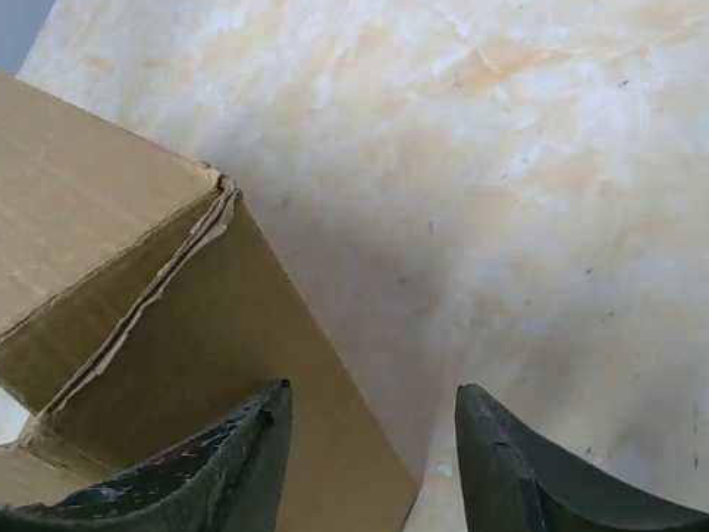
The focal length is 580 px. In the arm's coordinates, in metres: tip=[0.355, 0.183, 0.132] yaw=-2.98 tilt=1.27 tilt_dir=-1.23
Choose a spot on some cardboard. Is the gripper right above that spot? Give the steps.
Cardboard: pixel (106, 274)
Going straight down, the gripper lands at: (509, 452)
Error right in the image ≈ -0.024 m
Error up in the image ≈ 0.016 m
Image right, in the arm's axes = (cos(yaw), sin(yaw)) = (cos(-2.98), sin(-2.98)) = (-0.987, -0.161)
Image up, in the arm's axes = (-sin(yaw), cos(yaw)) = (0.161, -0.987)
Move = error right × image right + error up × image up = -0.024 × (-0.987, -0.161) + 0.016 × (0.161, -0.987) = (0.026, -0.012) m
Goal = tip + move = (0.355, 0.183) + (0.026, -0.012) = (0.381, 0.171) m
Distance to move = √(0.026² + (-0.012)²) = 0.029 m
Lined up (within 0.02 m)? 0.029 ≥ 0.02, so no
